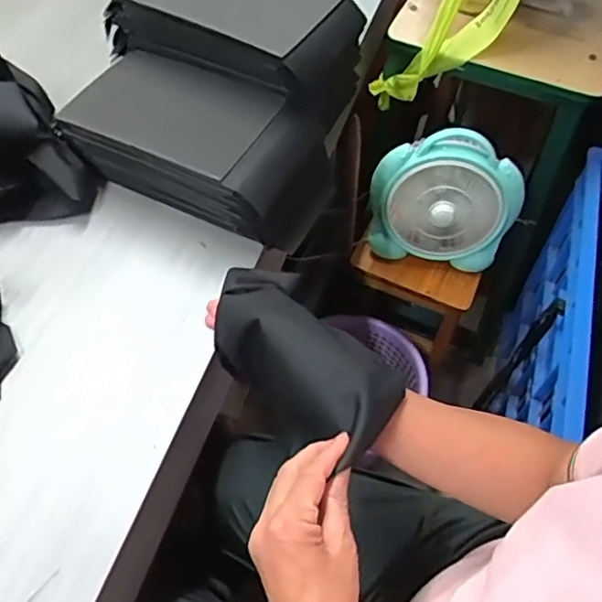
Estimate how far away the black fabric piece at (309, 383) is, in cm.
51.1
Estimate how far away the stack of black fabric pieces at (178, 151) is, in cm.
72.0
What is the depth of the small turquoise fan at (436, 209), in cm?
102.3
